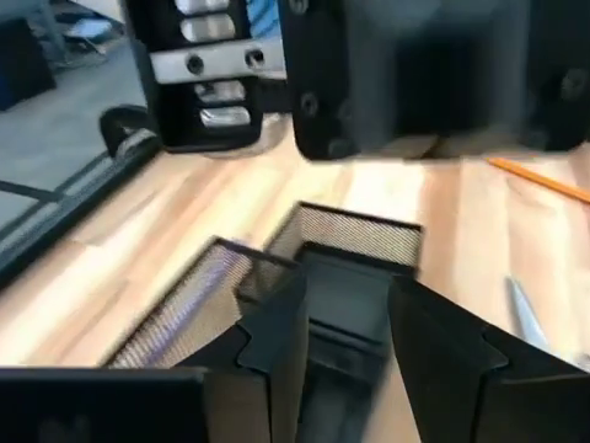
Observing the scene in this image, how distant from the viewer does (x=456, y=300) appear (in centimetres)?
29.6

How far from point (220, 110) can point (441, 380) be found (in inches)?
4.38

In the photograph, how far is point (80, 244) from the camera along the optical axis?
1.267 ft

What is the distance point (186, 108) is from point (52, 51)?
3688 millimetres

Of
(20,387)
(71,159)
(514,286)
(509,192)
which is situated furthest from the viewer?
(71,159)

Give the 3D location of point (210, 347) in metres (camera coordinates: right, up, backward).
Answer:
(-0.014, -0.021, -0.067)

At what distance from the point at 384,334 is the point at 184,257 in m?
0.186

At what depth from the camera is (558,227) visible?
347 millimetres

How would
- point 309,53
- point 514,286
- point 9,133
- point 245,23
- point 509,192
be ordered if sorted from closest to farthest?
point 309,53
point 245,23
point 514,286
point 509,192
point 9,133

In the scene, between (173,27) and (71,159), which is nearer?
(173,27)

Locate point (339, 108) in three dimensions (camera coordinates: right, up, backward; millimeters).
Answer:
(12, 29, -102)

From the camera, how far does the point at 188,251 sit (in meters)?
0.366

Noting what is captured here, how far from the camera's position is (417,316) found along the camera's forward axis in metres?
0.082

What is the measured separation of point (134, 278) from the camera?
346 mm

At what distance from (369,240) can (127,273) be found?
0.693 feet

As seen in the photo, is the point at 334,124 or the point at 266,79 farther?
the point at 266,79

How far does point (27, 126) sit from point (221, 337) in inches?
121.27

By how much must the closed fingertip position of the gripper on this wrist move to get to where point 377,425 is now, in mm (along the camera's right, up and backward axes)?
(34, -102, -126)

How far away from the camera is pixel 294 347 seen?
78 mm

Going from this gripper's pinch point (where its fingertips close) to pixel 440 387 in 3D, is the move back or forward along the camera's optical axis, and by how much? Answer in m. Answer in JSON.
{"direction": "back", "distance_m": 0.037}

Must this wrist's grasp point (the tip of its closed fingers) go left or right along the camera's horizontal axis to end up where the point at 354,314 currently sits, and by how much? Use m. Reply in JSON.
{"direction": "right", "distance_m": 0.029}

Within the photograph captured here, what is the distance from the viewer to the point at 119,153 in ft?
1.624

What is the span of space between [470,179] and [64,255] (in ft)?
1.338

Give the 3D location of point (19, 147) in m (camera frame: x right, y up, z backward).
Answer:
(-1.606, 0.433, -2.385)

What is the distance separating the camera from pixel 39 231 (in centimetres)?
38.1

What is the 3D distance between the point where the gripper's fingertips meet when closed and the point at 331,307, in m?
0.200

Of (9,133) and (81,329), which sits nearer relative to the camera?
(81,329)
